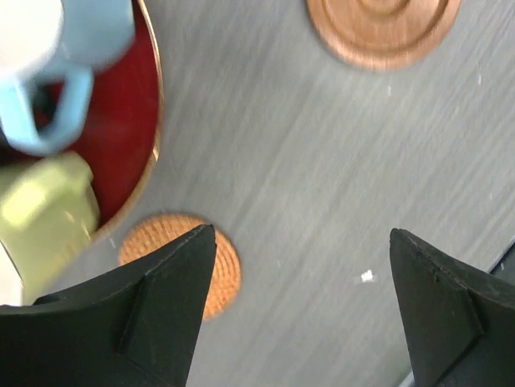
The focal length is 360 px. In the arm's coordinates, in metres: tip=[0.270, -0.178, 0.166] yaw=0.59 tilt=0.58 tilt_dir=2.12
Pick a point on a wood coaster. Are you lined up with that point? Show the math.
Wood coaster: pixel (382, 23)
Where the gripper would land: (299, 156)
Offset right in the image ~ 0.059 m
Offset up in the image ~ 0.099 m
Image right, in the arm's axes = (cos(yaw), sin(yaw)) = (cos(0.59), sin(0.59)) = (0.831, 0.556)
Image up, in the arm's axes = (-sin(yaw), cos(yaw)) = (-0.556, 0.831)
Move = offset right * image right + offset up * image up = 0.059 * (0.831, 0.556) + 0.099 * (-0.556, 0.831) = (-0.006, 0.115) m
New position = tip + move = (0.270, -0.178) + (-0.006, 0.115) = (0.264, -0.063) m
Length of the move = sqrt((-0.006)**2 + 0.115**2) = 0.115 m
Lined up (within 0.02 m)? 0.115 >= 0.02, so no
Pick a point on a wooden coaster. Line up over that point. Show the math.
Wooden coaster: pixel (163, 228)
Where the gripper would land: (299, 156)
Offset right in the image ~ -0.117 m
Offset up in the image ~ -0.062 m
Image right, in the arm's axes = (cos(yaw), sin(yaw)) = (cos(0.59), sin(0.59)) = (0.831, 0.556)
Image up, in the arm's axes = (-sin(yaw), cos(yaw)) = (-0.556, 0.831)
Move = offset right * image right + offset up * image up = -0.117 * (0.831, 0.556) + (-0.062) * (-0.556, 0.831) = (-0.063, -0.117) m
New position = tip + move = (0.270, -0.178) + (-0.063, -0.117) = (0.207, -0.295) m
Length of the move = sqrt((-0.063)**2 + (-0.117)**2) = 0.133 m
Lined up before the move (within 0.02 m)? 0.133 >= 0.02, so no
